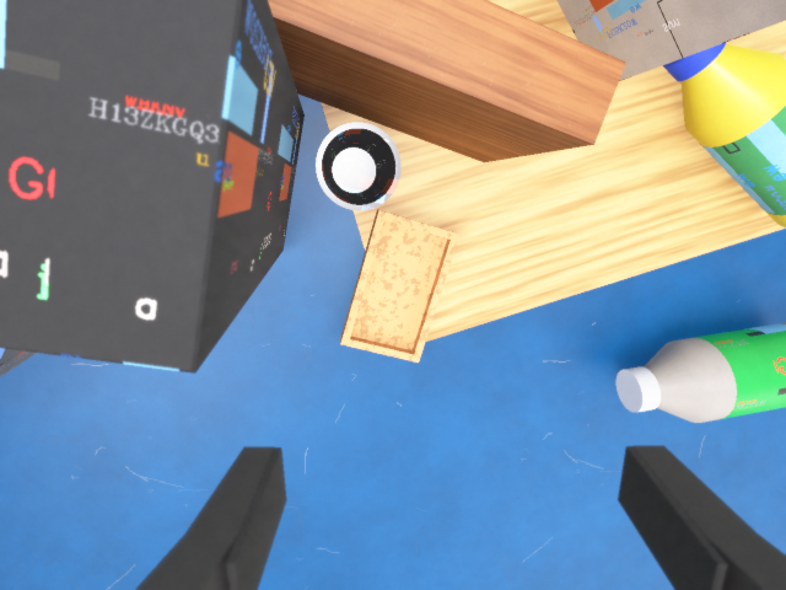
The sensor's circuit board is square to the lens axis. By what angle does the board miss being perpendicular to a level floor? 75 deg
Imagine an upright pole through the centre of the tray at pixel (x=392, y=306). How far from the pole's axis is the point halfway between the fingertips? 1 in
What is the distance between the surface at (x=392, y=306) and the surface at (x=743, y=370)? 9 in
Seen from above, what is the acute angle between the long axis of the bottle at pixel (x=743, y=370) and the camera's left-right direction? 6 deg
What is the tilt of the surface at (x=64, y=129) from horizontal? 0 deg
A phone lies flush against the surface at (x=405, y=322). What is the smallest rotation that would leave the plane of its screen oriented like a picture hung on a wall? 90 deg
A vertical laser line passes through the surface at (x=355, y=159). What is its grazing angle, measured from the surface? 90 deg
